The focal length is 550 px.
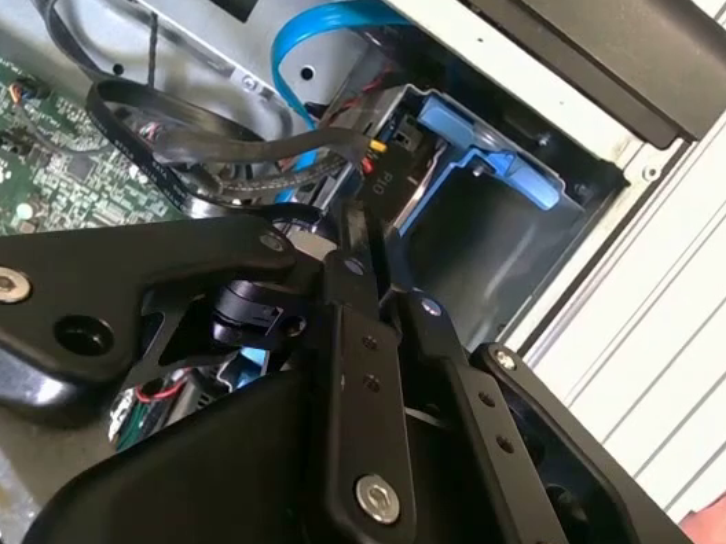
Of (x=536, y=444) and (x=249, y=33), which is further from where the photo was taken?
(x=249, y=33)

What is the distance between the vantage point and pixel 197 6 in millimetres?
197

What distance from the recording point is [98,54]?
282 millimetres

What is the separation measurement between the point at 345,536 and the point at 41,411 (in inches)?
1.57

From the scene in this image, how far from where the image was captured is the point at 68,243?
8.2cm

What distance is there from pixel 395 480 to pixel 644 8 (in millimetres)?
139

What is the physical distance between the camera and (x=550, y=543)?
0.070m

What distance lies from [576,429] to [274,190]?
0.381 ft

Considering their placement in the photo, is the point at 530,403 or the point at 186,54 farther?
the point at 186,54

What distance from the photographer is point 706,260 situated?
344mm

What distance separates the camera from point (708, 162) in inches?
12.78

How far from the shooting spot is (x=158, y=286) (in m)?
0.086

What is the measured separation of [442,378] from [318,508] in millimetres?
43

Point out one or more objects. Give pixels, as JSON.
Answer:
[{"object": "wire", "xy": [198, 131]}]

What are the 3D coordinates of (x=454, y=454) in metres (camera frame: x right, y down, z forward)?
(0.014, 0.029, 0.087)

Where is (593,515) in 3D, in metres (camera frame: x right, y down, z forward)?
(0.038, 0.040, 0.092)

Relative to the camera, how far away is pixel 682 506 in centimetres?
40.2

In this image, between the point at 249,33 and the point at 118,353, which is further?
the point at 249,33
